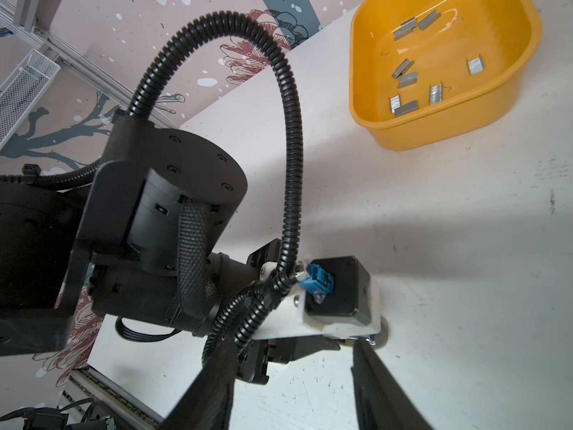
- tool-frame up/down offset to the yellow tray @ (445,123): 5.3 centimetres up
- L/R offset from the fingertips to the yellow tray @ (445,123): 15.2 centimetres to the right
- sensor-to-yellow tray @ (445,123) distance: 23.6 centimetres
